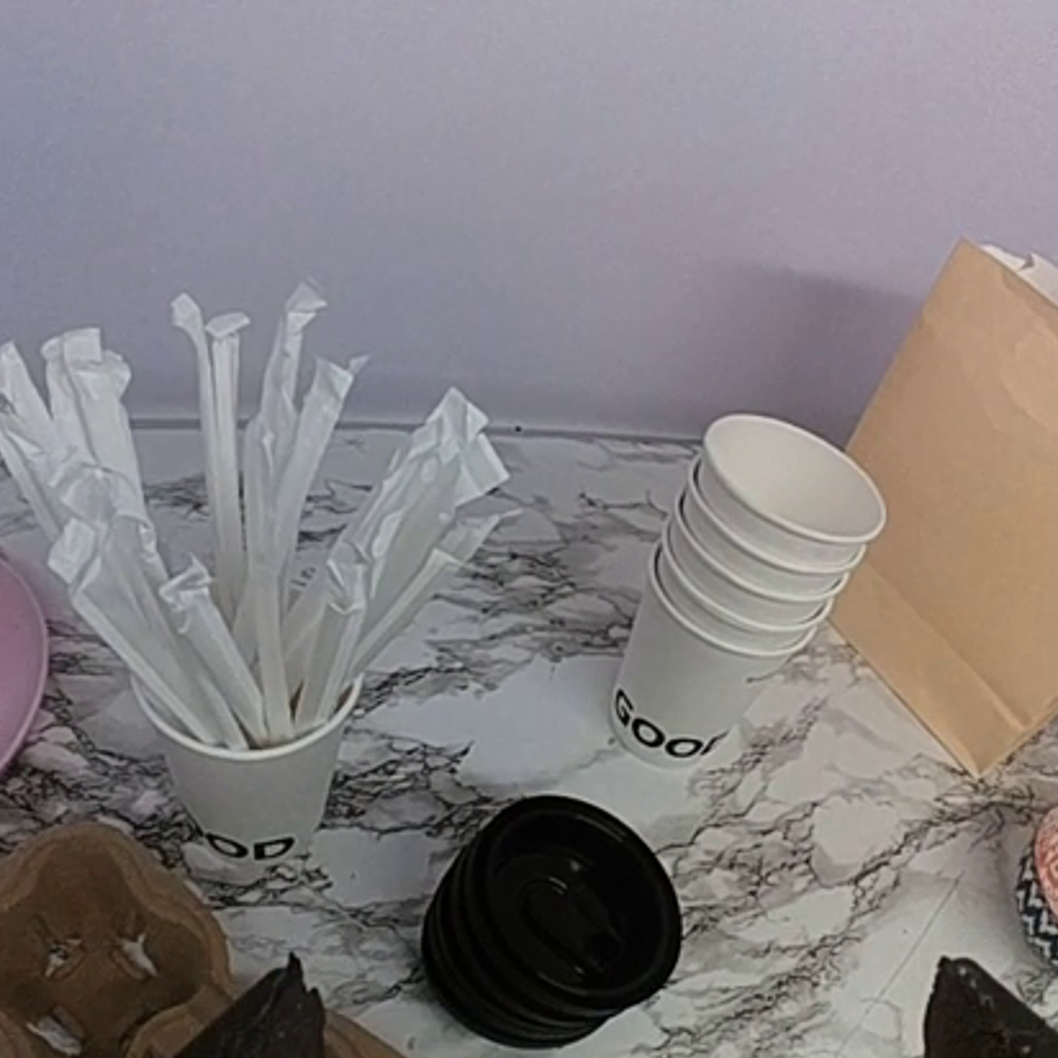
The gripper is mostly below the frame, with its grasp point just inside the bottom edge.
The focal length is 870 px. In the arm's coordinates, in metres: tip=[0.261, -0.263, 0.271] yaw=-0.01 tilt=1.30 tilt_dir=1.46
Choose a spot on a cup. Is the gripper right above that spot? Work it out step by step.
Cup: at (252, 802)
Spot straight below the gripper: below the picture
Error right in the picture ≈ -0.081 m
Error up in the picture ≈ 0.131 m
Picture right, in the arm's axes = (cos(yaw), sin(yaw)) = (cos(-0.01), sin(-0.01)) = (1.000, -0.010)
Picture up, in the arm's axes = (-sin(yaw), cos(yaw)) = (0.010, 1.000)
Move = error right * picture right + error up * picture up = -0.081 * (1.000, -0.010) + 0.131 * (0.010, 1.000) = (-0.080, 0.132) m
Target = tip + move = (0.261, -0.263) + (-0.080, 0.132) = (0.181, -0.131) m
Distance to move = sqrt((-0.080)^2 + 0.132^2) = 0.154 m
Lined up (within 0.02 m)? 0.154 >= 0.02, so no
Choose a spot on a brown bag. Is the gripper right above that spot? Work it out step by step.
Brown bag: at (1051, 460)
Spot straight below the gripper: below the picture
Error right in the picture ≈ 0.277 m
Error up in the picture ≈ 0.335 m
Picture right, in the arm's axes = (cos(yaw), sin(yaw)) = (cos(-0.01), sin(-0.01)) = (1.000, -0.010)
Picture up, in the arm's axes = (-sin(yaw), cos(yaw)) = (0.010, 1.000)
Move = error right * picture right + error up * picture up = 0.277 * (1.000, -0.010) + 0.335 * (0.010, 1.000) = (0.280, 0.332) m
Target = tip + move = (0.261, -0.263) + (0.280, 0.332) = (0.541, 0.069) m
Distance to move = sqrt(0.280^2 + 0.332^2) = 0.434 m
Lined up (within 0.02 m)? 0.434 >= 0.02, so no
